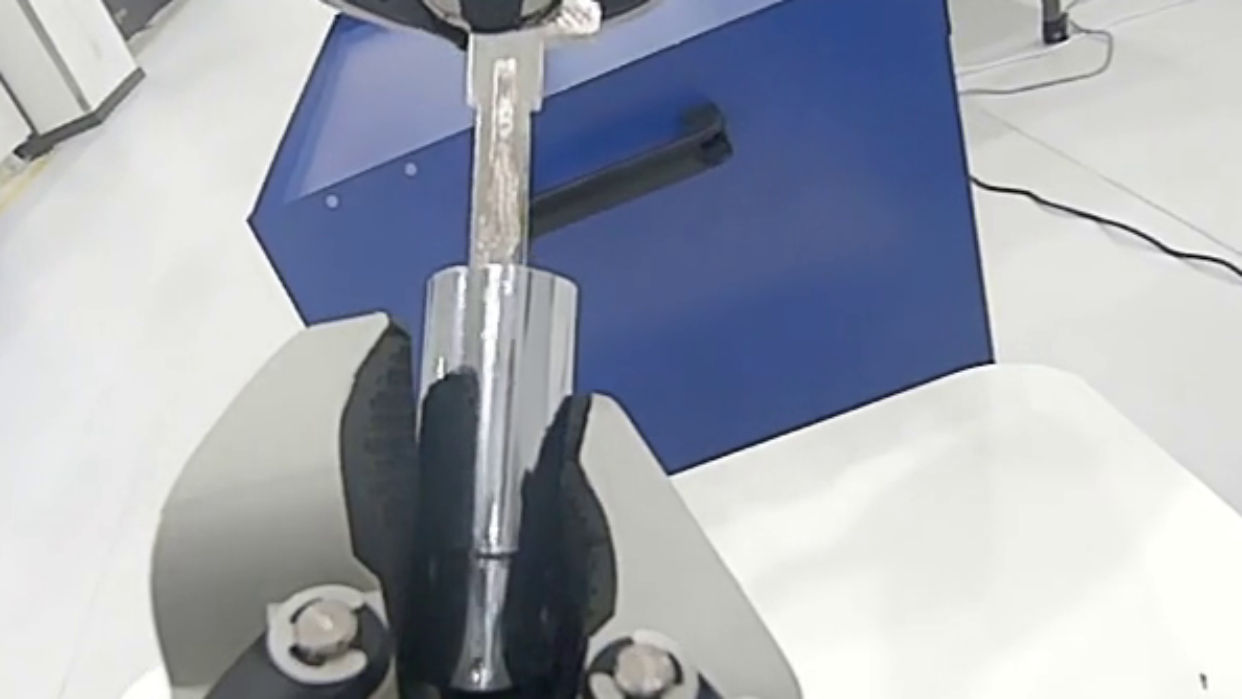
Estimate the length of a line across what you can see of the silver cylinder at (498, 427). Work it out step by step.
Real size ≈ 4.9 cm
Endpoints: (498, 264), (498, 689)
Apparent size = 689 - 264 = 425 px
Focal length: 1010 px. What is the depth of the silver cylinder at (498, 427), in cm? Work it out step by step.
Depth = focal length * real size / apparent size = 1010 * 4.9 / 425 = 11.6 cm
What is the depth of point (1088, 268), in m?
1.64
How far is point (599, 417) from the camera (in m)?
0.12
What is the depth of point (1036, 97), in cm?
215.9
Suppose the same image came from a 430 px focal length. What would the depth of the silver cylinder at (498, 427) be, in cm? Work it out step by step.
Depth = focal length * real size / apparent size = 430 * 4.9 / 425 = 5.0 cm
